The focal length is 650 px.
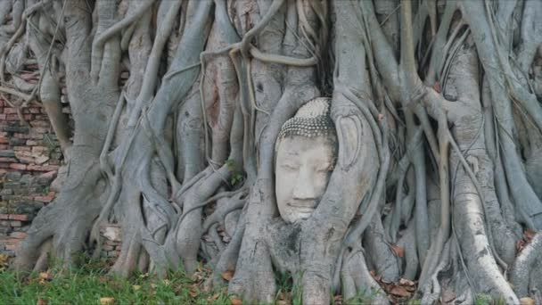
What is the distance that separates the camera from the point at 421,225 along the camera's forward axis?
425 cm

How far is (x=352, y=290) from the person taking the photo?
3.92m

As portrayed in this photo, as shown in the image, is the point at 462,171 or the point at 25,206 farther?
the point at 25,206

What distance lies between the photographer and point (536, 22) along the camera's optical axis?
4445 mm

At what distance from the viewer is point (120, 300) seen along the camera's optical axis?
417 centimetres

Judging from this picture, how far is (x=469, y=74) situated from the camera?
4.29m

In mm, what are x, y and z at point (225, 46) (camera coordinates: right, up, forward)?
(-333, 781, 4809)

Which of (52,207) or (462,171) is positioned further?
(52,207)

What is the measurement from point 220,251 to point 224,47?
1487 mm

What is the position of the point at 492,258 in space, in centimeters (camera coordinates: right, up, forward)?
(131, -62, 385)

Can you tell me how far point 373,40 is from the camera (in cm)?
436

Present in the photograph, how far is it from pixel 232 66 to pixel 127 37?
3.18ft

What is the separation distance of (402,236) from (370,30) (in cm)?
139

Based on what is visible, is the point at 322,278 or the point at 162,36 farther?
the point at 162,36

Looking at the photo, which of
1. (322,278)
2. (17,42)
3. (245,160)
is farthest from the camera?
(17,42)

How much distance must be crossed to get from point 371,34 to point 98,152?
2357mm

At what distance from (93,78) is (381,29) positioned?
2362 mm

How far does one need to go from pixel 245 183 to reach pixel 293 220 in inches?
29.1

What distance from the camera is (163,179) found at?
4.99 meters

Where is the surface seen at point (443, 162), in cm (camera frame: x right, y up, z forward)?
(111, -7, 420)

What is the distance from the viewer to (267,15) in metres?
4.53

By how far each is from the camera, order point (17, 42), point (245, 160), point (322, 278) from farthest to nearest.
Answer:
point (17, 42) > point (245, 160) > point (322, 278)

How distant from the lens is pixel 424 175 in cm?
436
